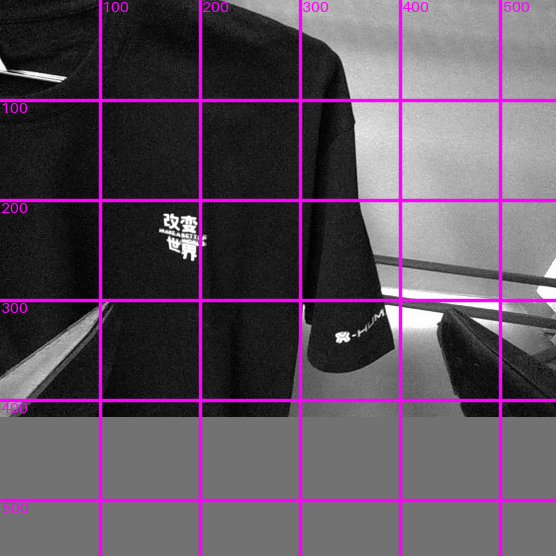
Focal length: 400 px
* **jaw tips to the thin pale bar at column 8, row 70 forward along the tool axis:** 20.8 centimeters
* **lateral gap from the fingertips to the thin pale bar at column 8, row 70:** Left: 16.5 centimeters
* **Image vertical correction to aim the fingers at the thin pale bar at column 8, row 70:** Up
